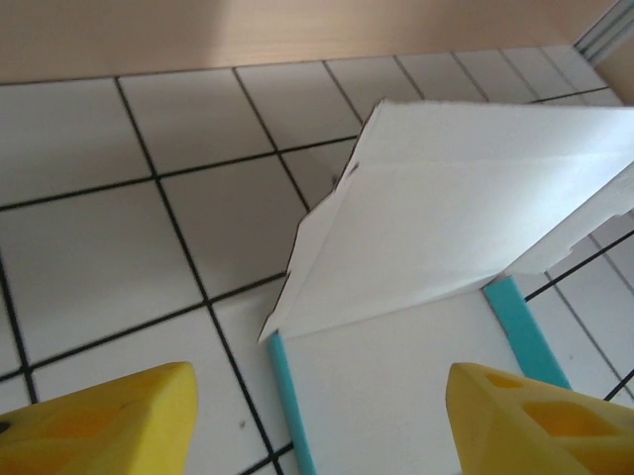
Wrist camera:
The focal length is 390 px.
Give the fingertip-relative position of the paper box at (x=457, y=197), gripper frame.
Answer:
0.064 m right / 0.009 m up / 0.103 m forward
